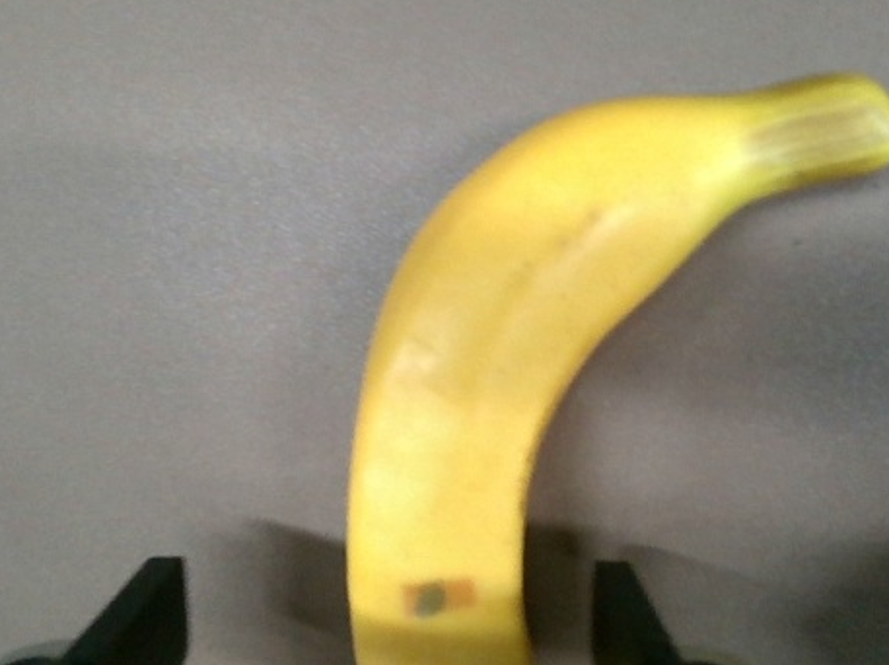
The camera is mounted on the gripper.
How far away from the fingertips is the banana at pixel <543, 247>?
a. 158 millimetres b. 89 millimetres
b
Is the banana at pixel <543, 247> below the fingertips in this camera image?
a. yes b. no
b
